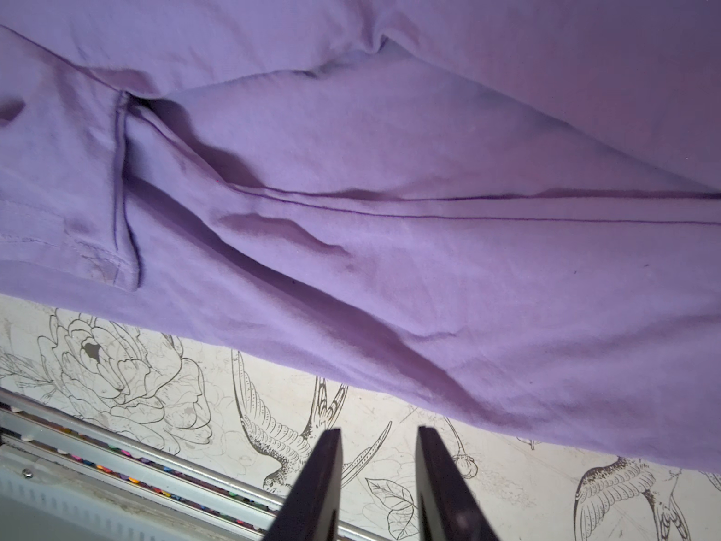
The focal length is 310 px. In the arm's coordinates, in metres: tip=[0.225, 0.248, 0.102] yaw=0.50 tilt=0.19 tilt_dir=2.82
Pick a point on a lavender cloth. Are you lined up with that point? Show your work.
Lavender cloth: pixel (378, 220)
Going straight down, the gripper lands at: (401, 311)
Offset right in the picture ≈ -0.014 m
Offset up in the picture ≈ 0.050 m
Picture right, in the arm's axes = (cos(yaw), sin(yaw)) = (cos(0.50), sin(0.50)) = (0.878, 0.479)
Picture up, in the arm's axes = (-sin(yaw), cos(yaw)) = (-0.479, 0.878)
Move = offset right * picture right + offset up * picture up = -0.014 * (0.878, 0.479) + 0.050 * (-0.479, 0.878) = (-0.036, 0.037) m
Goal = tip + move = (0.225, 0.248) + (-0.036, 0.037) = (0.189, 0.285) m
Distance to move = sqrt((-0.036)^2 + 0.037^2) = 0.052 m
Lined up (within 0.02 m)? 0.052 >= 0.02, so no
